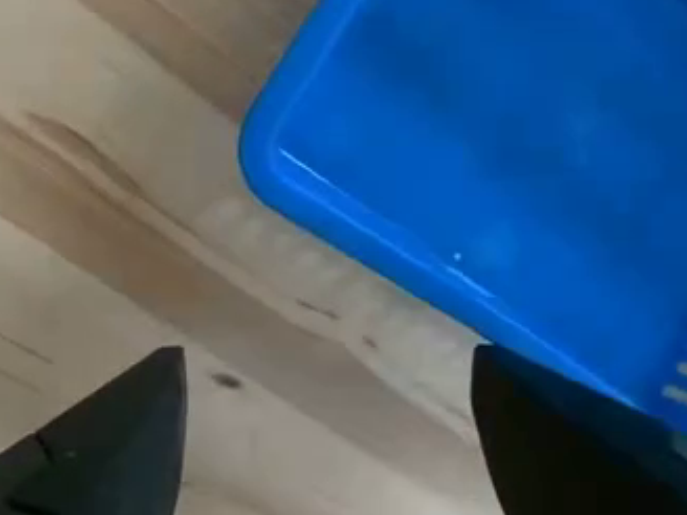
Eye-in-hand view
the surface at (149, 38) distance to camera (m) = 0.14
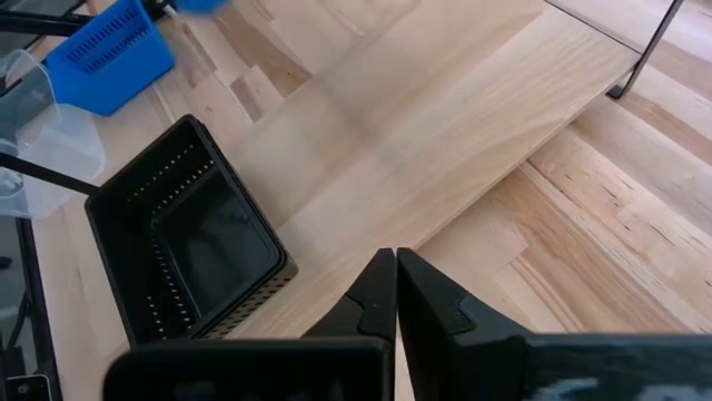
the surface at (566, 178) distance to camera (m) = 0.30
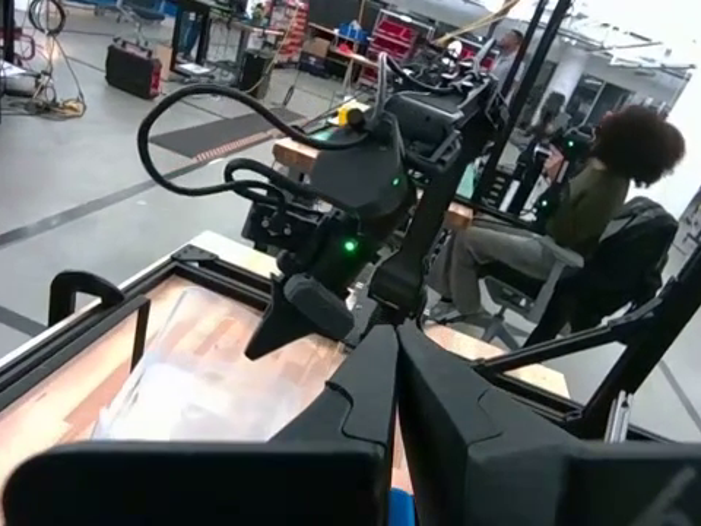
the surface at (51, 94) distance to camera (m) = 3.61
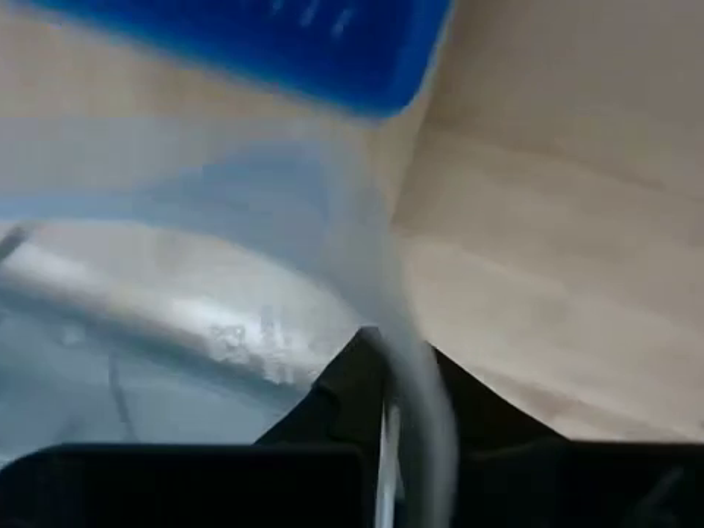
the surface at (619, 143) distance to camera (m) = 0.20
